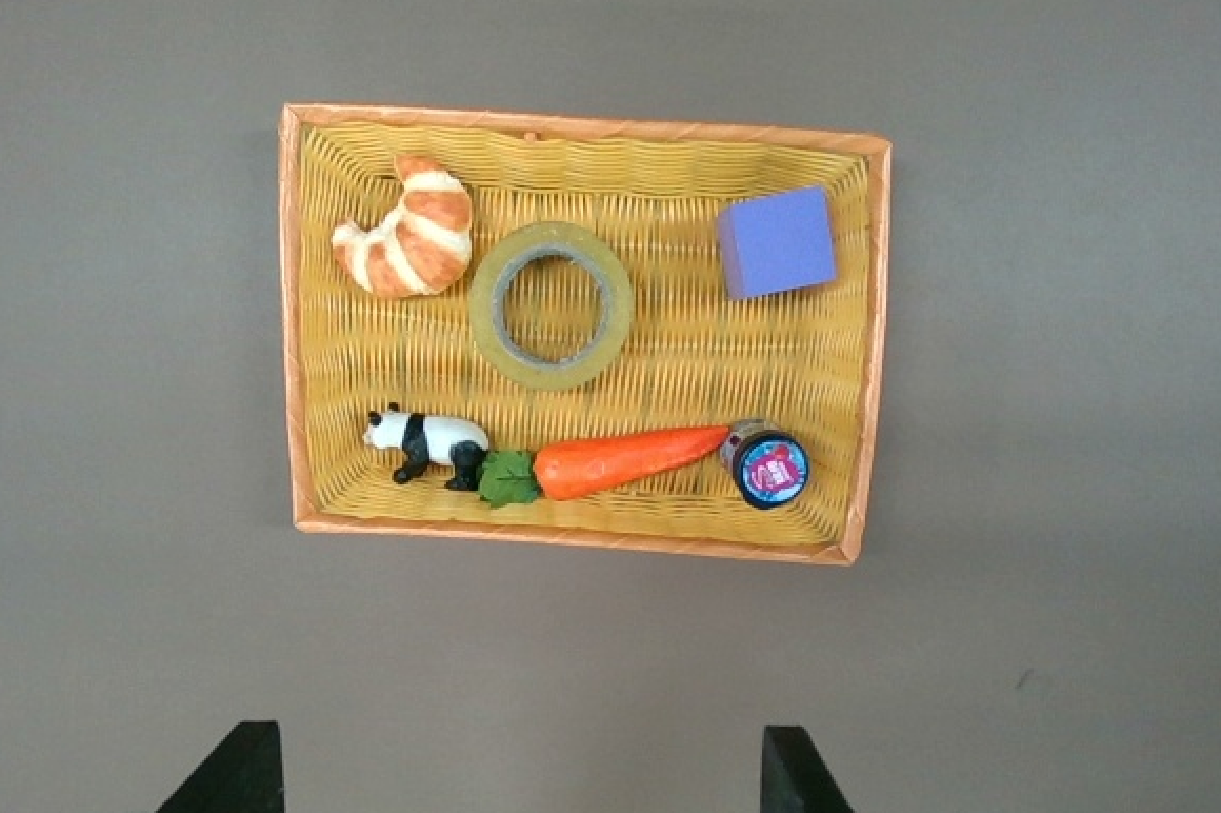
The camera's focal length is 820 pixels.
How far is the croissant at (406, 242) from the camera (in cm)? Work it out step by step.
Physical size ≈ 9.6 cm
Edge pixels: (366, 289), (459, 183)
Size in pixels = √((459 - 366)² + (289 - 183)²) = 141 px
Distance = focal length × physical size / size in pixels = 820 × 9.6 / 141 = 55.8 cm
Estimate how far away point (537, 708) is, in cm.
65.5
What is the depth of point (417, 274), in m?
0.552
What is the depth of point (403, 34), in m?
0.572
